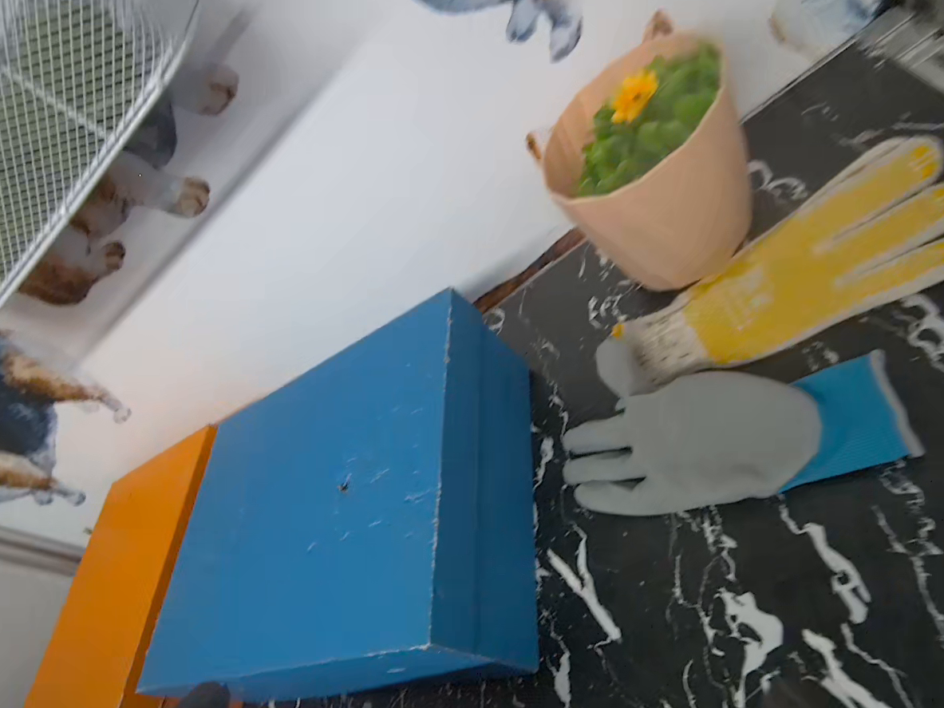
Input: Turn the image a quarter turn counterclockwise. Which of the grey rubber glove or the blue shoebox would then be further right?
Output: the blue shoebox
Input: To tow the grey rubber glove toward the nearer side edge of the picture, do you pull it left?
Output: no
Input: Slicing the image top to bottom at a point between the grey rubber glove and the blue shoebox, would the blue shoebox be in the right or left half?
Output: left
